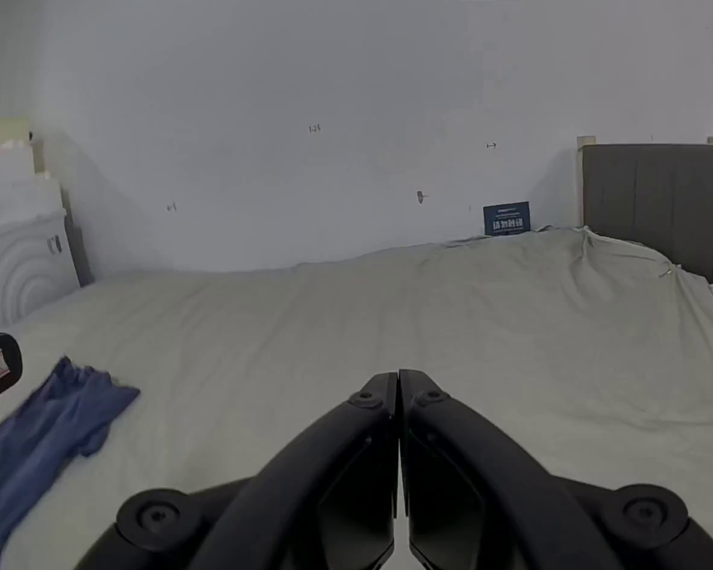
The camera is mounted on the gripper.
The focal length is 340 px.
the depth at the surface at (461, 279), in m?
It's 0.809 meters away.
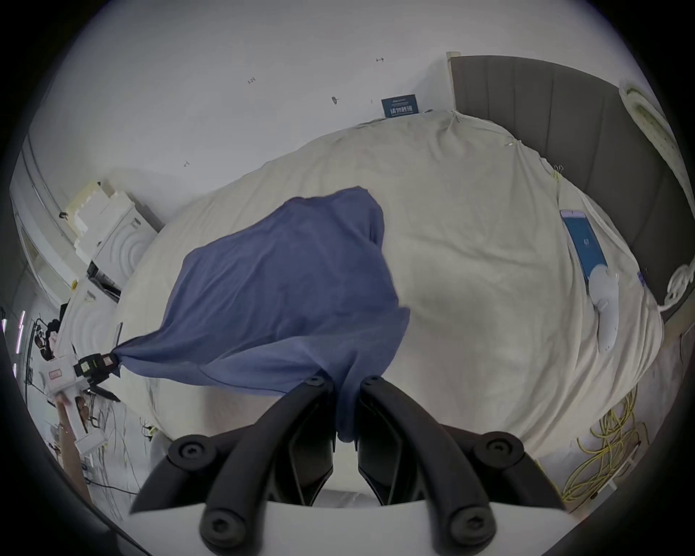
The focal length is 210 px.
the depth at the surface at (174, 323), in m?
It's 0.383 meters away.
